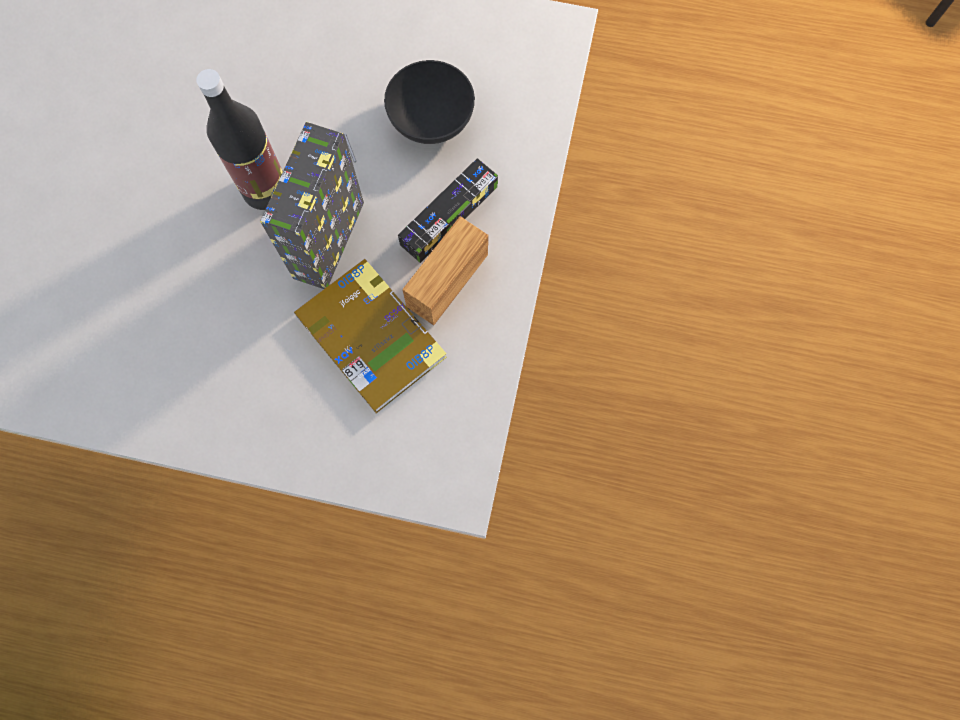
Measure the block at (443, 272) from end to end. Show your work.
Physical size: about 15.8 cm
Edge pixels: (414, 311), (478, 228)
Size in the image = sqrt((478 - 414)^2 + (311 - 228)^2) = 105 px
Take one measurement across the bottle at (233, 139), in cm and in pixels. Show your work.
Physical size: about 7.3 cm
Edge pixels: (215, 150), (260, 124)
Size in the image = sqrt((260 - 215)^2 + (150 - 124)^2) = 52 px
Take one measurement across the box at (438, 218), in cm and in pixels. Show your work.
Physical size: about 18.8 cm
Edge pixels: (407, 250), (489, 169)
Size in the image = sqrt((489 - 407)^2 + (250 - 169)^2) = 115 px
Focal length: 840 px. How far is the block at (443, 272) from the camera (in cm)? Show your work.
Distance = focal length * physical size / size in the image = 840 * 15.8 / 105 = 126.4 cm
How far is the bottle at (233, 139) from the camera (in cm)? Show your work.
Distance = focal length * physical size / size in the image = 840 * 7.3 / 52 = 117.9 cm
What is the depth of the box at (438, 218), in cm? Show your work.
Distance = focal length * physical size / size in the image = 840 * 18.8 / 115 = 137.3 cm
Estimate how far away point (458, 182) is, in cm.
133.1
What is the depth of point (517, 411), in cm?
214.6
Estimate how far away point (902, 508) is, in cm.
208.1
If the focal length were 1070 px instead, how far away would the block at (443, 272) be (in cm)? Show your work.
Distance = focal length * physical size / size in the image = 1070 * 15.8 / 105 = 161.0 cm
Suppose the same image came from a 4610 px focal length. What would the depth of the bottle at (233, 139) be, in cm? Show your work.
Distance = focal length * physical size / size in the image = 4610 * 7.3 / 52 = 647.2 cm
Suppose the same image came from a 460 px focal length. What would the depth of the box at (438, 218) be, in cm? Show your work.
Distance = focal length * physical size / size in the image = 460 * 18.8 / 115 = 75.2 cm
